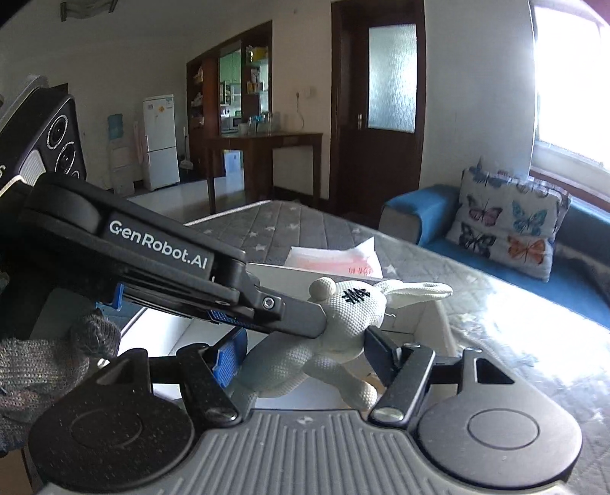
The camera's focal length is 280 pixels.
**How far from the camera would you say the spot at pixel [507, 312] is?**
13.8in

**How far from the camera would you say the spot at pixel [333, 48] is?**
73.8in

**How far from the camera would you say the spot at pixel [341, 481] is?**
1.6in

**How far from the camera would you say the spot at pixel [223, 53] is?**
122.8in

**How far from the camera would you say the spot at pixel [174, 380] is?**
3.2in

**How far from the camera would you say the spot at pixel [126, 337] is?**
8.2in

